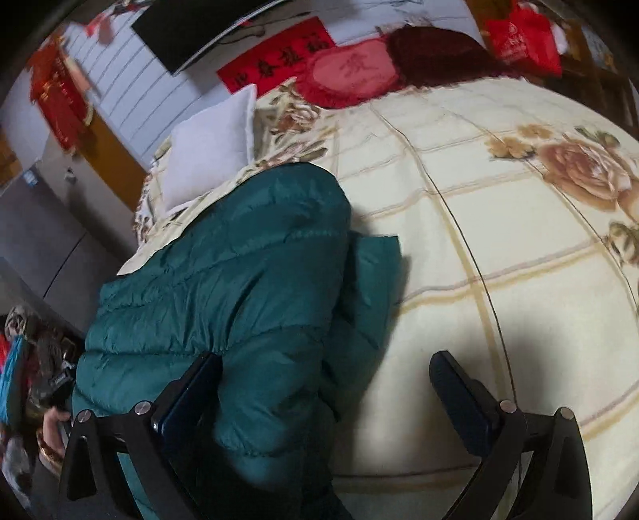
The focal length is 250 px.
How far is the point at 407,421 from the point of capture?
0.310 ft

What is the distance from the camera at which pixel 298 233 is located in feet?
0.442

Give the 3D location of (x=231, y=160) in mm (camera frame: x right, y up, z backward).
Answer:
(-267, 367, -641)

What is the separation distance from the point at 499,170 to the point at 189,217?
663 mm

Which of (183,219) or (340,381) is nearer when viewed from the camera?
(340,381)

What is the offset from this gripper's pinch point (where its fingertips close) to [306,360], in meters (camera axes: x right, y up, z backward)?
(-0.006, 0.006, 0.037)

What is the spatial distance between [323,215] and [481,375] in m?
0.123

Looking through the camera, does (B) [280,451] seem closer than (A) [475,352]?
Yes

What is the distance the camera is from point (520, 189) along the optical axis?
134mm

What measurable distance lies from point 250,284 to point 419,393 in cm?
9.8

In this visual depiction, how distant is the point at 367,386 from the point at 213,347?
0.085 meters

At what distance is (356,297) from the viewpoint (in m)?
0.132

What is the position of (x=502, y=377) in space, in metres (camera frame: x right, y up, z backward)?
(0.081, -0.042, -0.083)

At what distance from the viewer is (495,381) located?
0.084 metres

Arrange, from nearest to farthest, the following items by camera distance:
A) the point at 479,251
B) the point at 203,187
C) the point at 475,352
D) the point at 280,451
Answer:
1. the point at 280,451
2. the point at 475,352
3. the point at 479,251
4. the point at 203,187

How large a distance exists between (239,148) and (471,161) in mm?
673

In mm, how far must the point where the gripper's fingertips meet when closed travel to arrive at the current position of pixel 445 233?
109

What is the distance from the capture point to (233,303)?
0.395 ft

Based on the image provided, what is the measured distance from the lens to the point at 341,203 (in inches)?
6.01

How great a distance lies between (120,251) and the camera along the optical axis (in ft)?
4.195

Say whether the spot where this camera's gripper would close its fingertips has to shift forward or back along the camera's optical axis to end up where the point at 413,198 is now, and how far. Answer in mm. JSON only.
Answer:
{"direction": "forward", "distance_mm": 57}

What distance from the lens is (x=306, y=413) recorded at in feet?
0.271

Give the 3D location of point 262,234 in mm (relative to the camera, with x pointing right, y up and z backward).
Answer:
(-34, 29, -140)

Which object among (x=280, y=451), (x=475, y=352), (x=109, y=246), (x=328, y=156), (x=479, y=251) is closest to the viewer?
(x=280, y=451)

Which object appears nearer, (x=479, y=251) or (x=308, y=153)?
(x=479, y=251)

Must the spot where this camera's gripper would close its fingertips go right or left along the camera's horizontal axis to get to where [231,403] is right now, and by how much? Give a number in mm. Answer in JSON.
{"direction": "left", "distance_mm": 35}

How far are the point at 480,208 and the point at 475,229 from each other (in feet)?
0.079
